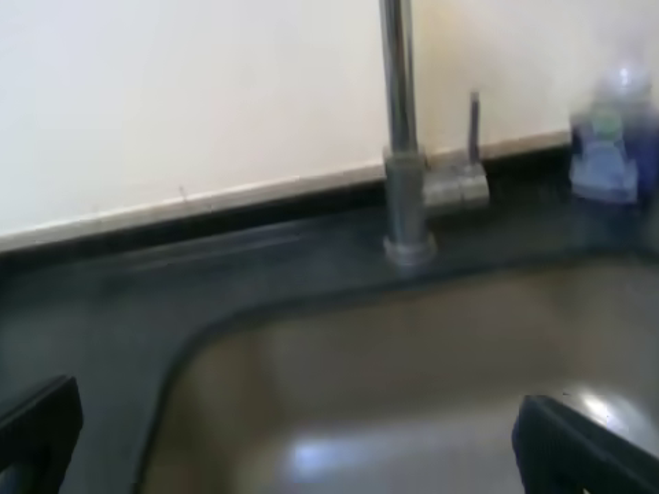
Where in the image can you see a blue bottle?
(608, 137)

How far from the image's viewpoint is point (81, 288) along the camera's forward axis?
461 millimetres

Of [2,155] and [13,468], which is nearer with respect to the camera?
[13,468]

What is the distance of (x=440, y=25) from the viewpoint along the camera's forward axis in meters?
0.451

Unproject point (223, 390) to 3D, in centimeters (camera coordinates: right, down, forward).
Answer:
(-7.0, 9.5, 29.1)

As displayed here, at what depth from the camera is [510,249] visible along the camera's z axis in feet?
1.172

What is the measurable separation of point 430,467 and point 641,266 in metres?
0.187

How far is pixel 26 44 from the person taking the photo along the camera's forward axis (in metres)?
0.438

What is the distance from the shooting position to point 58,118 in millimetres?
477

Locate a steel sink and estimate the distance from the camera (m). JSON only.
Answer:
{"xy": [437, 398], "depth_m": 0.309}

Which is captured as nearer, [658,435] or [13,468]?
[13,468]

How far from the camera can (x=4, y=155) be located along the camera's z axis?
0.489m

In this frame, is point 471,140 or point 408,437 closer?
point 408,437

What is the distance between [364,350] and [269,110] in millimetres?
310

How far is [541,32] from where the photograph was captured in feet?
1.523

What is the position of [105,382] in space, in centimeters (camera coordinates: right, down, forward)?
(-17.3, 10.4, 33.1)

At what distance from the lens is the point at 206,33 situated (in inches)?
17.82

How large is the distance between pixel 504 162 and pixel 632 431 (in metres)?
0.275

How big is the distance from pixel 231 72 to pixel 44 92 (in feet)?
0.666
